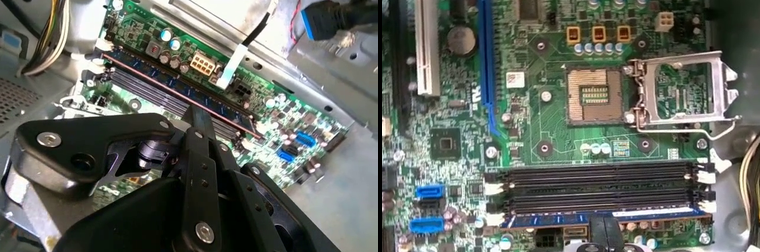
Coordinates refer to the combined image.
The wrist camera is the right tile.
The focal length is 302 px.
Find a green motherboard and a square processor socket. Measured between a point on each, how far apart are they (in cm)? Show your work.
Green motherboard: at (544, 138), depth ≈ 22.2 cm
Square processor socket: at (597, 93), depth ≈ 22.2 cm
Gap across the image ≈ 5.2 cm
Depth gap = 22.2 - 22.2 = 0.0 cm
Distance = √(gap across the image² + depth gap²) = √(5.2² + 0.0²) = 5.2 cm
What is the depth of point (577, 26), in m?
0.214
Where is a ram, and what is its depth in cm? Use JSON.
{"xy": [553, 217], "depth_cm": 20.4}
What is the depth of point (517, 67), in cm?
22.0
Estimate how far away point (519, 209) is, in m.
0.215
